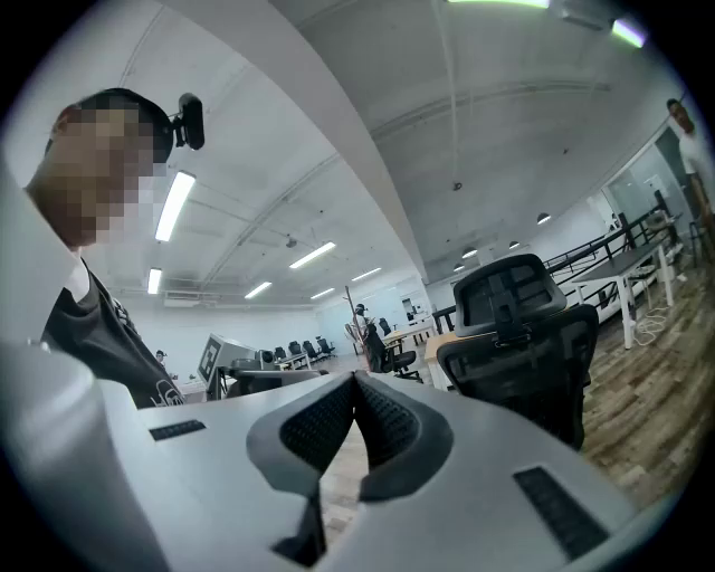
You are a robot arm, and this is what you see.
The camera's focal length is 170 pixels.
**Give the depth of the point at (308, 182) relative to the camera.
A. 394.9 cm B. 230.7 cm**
B

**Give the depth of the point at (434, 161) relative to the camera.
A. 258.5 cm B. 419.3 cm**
A

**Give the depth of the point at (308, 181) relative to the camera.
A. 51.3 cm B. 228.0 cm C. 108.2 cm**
B

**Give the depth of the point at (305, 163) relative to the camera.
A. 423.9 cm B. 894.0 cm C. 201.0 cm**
C

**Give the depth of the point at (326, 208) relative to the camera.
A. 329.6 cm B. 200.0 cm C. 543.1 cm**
A

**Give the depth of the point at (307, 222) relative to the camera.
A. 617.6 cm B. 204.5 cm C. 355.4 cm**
C

